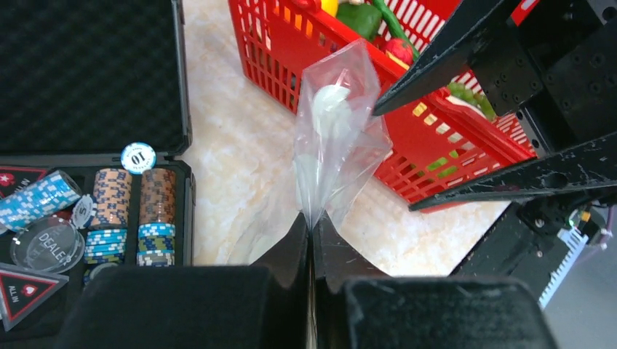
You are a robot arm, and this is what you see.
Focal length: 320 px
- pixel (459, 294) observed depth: 3.2 cm.
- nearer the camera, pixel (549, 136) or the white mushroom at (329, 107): The white mushroom at (329, 107).
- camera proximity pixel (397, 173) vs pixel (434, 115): Pixel (434, 115).
